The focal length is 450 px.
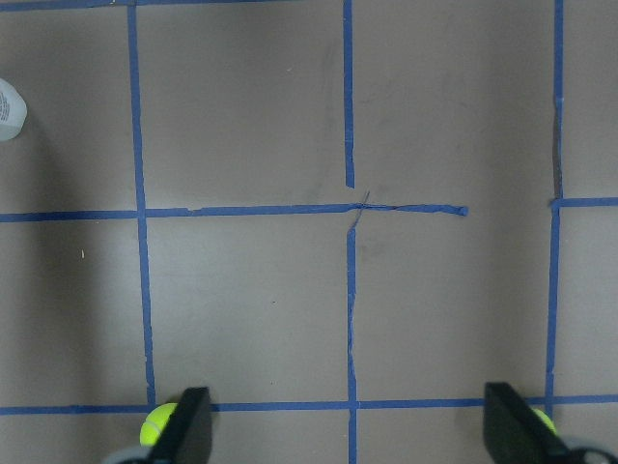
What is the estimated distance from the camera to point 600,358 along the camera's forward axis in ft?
1.757

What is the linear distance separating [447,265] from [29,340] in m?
0.510

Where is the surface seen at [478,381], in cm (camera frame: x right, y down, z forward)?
(20.3, 17.8, 54.0)

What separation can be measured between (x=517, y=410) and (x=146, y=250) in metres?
0.477

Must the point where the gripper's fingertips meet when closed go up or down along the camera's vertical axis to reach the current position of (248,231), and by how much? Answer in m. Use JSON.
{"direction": "up", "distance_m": 0.060}

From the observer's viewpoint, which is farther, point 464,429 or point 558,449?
point 464,429

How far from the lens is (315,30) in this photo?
50.4 centimetres

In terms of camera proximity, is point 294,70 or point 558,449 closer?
point 558,449

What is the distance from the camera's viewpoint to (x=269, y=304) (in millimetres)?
534

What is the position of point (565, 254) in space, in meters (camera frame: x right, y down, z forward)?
(0.299, 0.025, 0.524)

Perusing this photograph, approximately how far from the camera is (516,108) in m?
0.509

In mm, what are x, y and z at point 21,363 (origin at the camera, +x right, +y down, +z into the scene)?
(-351, 158, 543)

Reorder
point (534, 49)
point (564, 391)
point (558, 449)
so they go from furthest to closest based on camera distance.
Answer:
1. point (564, 391)
2. point (534, 49)
3. point (558, 449)

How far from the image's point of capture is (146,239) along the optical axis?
52.7 centimetres

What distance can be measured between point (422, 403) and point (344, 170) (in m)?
0.296

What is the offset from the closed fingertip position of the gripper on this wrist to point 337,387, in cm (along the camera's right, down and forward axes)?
(2.1, 12.8, 38.2)

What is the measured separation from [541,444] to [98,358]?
0.542 meters

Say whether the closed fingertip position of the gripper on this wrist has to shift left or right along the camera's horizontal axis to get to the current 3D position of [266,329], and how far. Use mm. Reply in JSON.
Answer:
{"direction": "left", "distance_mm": 65}

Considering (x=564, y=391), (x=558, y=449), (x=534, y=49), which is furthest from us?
(x=564, y=391)

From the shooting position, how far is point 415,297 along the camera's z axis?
53.1 centimetres

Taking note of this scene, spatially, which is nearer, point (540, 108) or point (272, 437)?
point (540, 108)

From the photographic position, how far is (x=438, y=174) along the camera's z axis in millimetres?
517

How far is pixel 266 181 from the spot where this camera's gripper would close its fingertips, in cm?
38.4

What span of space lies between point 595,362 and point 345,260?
32.6cm

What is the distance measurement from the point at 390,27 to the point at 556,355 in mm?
430

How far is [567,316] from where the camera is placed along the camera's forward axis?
53.1 centimetres

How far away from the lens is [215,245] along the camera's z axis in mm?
528
